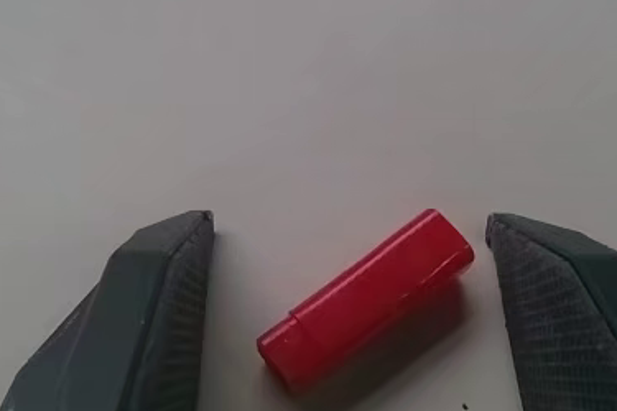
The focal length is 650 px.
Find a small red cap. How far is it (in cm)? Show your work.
Position in the image: (366, 296)
Edge pixels: (274, 371), (458, 232)
Size in pixels = sqrt((458 - 274)**2 + (371 - 232)**2) = 231 px
Physical size ~ 3.2 cm
Depth = focal length * physical size / size in pixels = 650 * 3.2 / 231 = 9.0 cm
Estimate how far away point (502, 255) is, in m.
0.096
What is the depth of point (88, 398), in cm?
6.0
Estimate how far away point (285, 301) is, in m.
0.099
